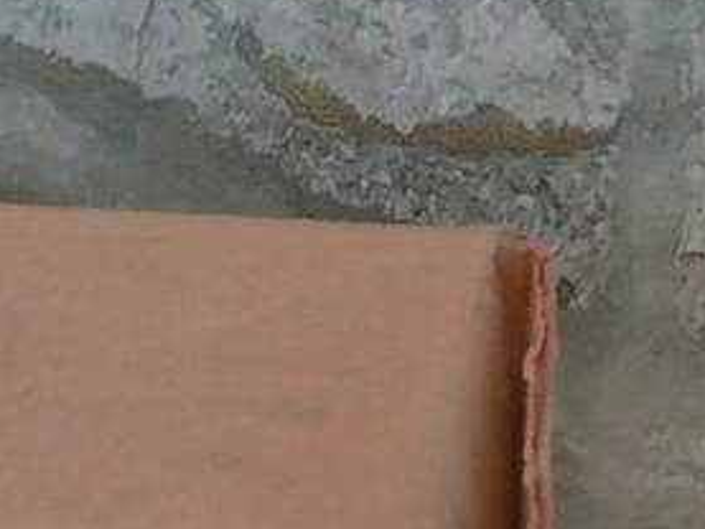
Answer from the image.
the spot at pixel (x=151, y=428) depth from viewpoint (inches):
3.0
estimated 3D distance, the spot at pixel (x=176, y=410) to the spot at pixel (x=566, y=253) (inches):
1.7
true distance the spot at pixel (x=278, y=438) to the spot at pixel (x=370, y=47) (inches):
1.7
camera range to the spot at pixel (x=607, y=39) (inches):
3.6
